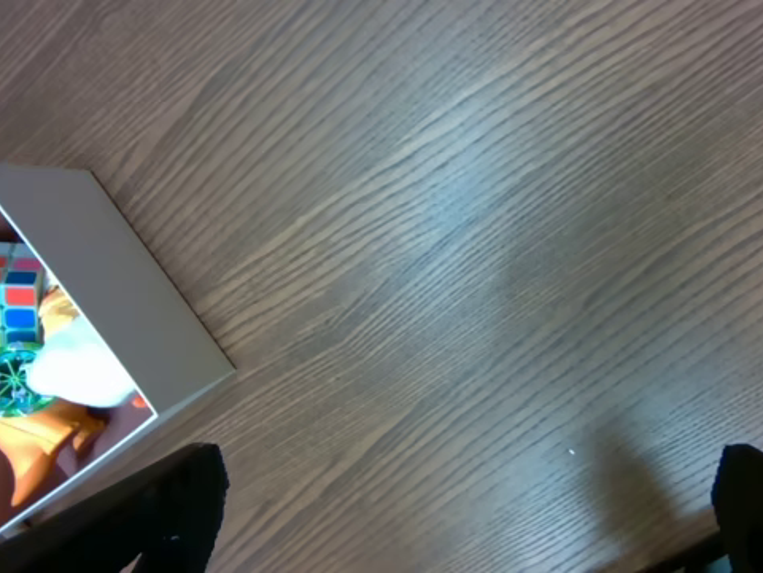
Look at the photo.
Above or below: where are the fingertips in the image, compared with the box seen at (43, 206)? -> below
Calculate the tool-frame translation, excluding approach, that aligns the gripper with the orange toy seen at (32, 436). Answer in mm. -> left by 310 and down by 181
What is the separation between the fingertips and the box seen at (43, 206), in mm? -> 369
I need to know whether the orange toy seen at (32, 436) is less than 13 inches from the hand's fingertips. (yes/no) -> no
